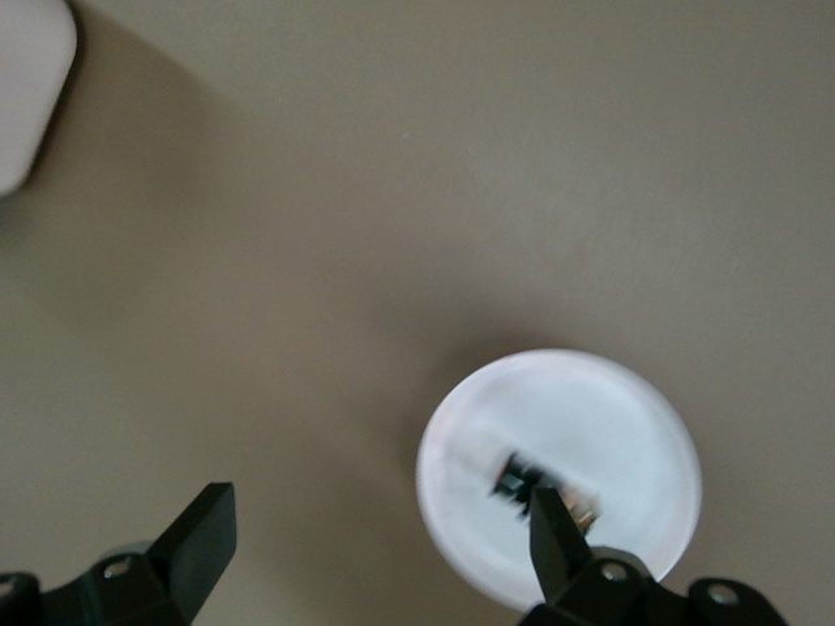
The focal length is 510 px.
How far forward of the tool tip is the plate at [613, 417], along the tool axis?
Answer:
17.3 centimeters
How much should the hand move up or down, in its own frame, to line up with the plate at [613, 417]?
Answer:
3.0 centimeters down
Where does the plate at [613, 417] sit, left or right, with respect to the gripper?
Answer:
right
